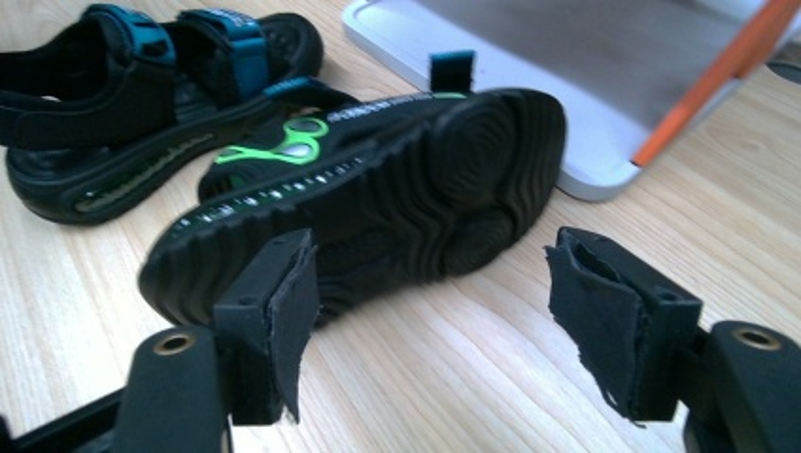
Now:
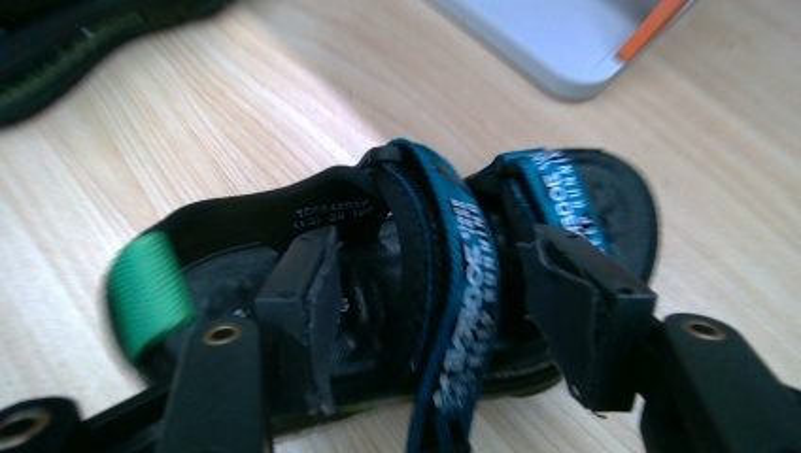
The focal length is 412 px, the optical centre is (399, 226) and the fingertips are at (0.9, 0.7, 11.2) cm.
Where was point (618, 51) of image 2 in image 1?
[631, 158]
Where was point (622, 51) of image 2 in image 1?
[634, 158]
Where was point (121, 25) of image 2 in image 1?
[196, 141]
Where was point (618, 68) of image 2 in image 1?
[635, 172]
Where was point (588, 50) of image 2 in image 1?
[602, 156]
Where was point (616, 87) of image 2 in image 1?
[635, 189]
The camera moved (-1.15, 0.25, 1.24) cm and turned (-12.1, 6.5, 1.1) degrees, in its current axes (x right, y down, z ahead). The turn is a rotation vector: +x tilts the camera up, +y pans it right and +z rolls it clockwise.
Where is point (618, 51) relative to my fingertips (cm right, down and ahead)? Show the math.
Same point in image 1: (631, 158)
Lens distortion: small
Corrected for the turn = (631, 158) rotated by (12.1, -6.5, -1.1) degrees = (582, 66)
Shift in x = 582 - 618 = -36 px
Pixels from centre = 582 - 399 = 183 px
Depth = (focal length · move right - pixels from centre · move ahead) / shift = (412 · (-1.15) - 183 · 1.24) / (-36) = (-473.8 - 226.92) / (-36) = -700.72 / (-36) = 19.5 cm
Right of the camera = (x - centre x) · depth / focal length = (618 - 399) · 19.5 / 412 = 10.4 cm
Down from the camera = (y - centre y) · depth / focal length = (51 - 226) · 19.5 / 412 = -8.3 cm
Offset = (right, down, depth) - fingertips = (10.4, -8.3, 19.5) - (0.9, 0.7, 11.2) = (9.5, -9.0, 8.3) cm
Between the fingers? no
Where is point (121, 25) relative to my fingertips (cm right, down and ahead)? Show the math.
Same point in image 1: (196, 141)
Lens distortion: small, but there's too little parallax to triangulate reliably
Estimated depth ≈ 19.9 cm
Right of the camera ≈ -13.6 cm
Down from the camera ≈ -9.8 cm
Offset = (right, down, depth) - fingertips = (-13.6, -9.8, 19.9) - (0.9, 0.7, 11.2) = (-14.5, -10.5, 8.7) cm
Between the fingers? no
